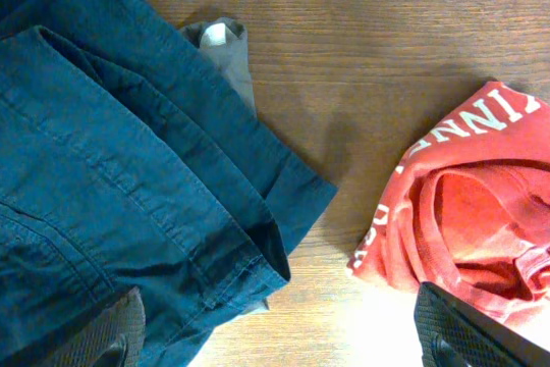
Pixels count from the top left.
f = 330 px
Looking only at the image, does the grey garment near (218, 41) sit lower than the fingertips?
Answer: No.
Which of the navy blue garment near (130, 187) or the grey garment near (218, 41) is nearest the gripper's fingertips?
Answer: The navy blue garment.
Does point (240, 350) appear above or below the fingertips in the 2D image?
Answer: Below.
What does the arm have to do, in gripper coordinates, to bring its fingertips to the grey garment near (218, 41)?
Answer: Left by 49 mm, up by 59 mm and forward by 209 mm.
